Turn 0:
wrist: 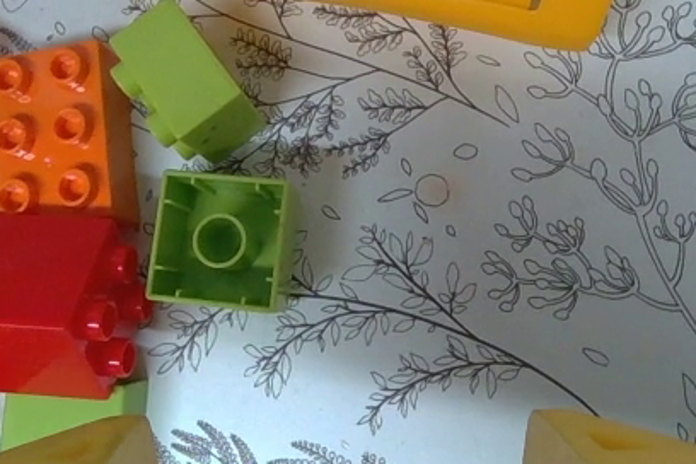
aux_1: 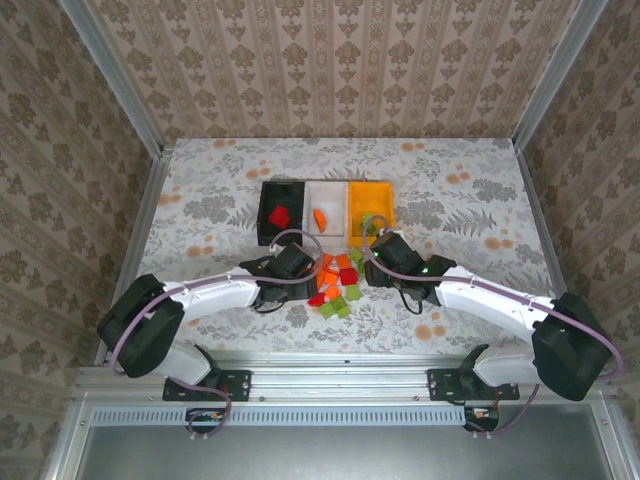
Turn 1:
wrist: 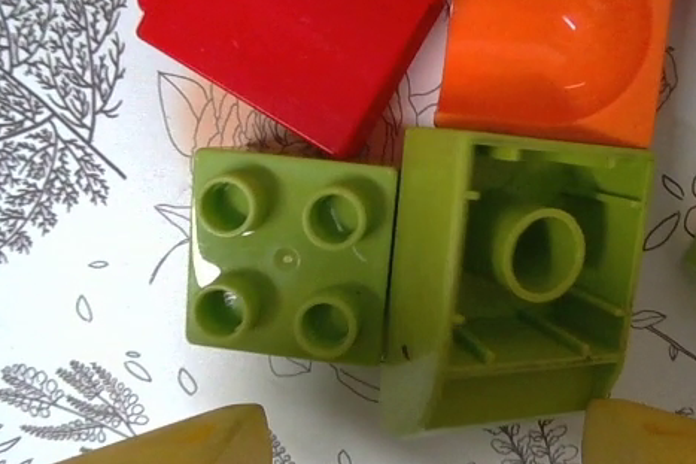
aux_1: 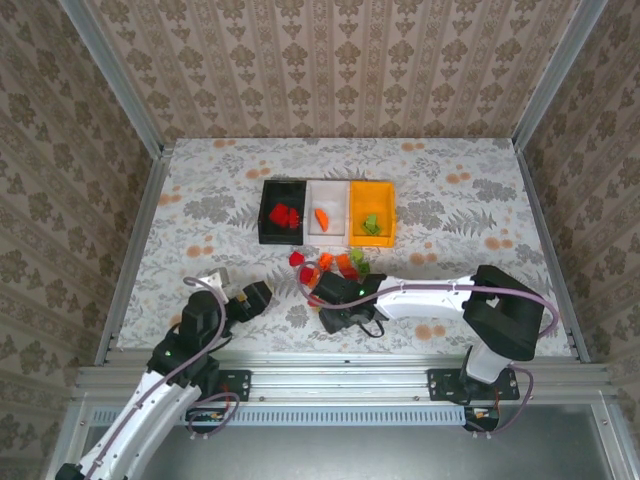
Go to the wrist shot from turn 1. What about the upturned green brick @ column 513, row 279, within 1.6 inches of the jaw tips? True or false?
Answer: true
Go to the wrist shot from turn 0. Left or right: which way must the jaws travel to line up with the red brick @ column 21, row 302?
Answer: Going by the photo, left.
